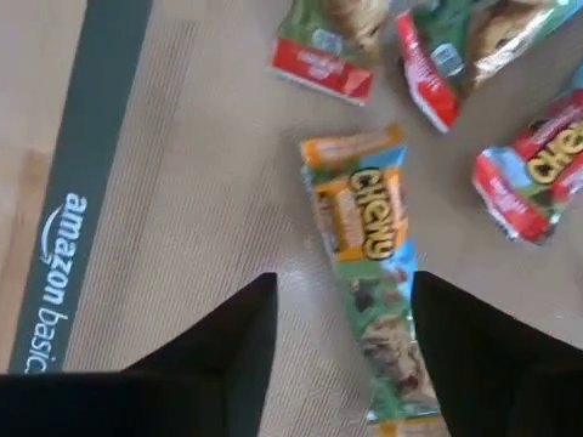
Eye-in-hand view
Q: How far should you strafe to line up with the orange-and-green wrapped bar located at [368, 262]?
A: I need to move sideways to line up with the orange-and-green wrapped bar located at [368, 262], and the move is 13 mm to the right.
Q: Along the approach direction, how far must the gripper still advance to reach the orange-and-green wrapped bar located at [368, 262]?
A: Projected onto the approach axis, the distance from the fingertips to the orange-and-green wrapped bar located at [368, 262] comes to 39 mm.
